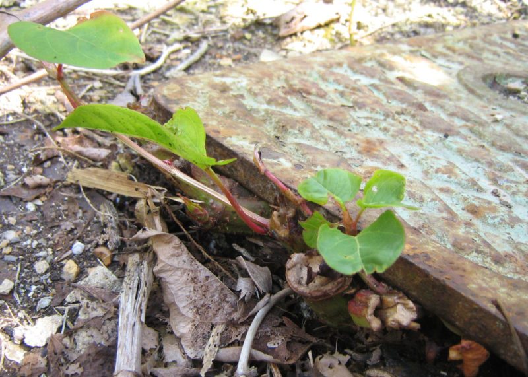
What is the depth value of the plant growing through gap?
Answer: roughly 17.0 in
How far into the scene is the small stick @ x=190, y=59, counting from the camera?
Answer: roughly 29.1 in
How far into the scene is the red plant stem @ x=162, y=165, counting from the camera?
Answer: roughly 18.7 in
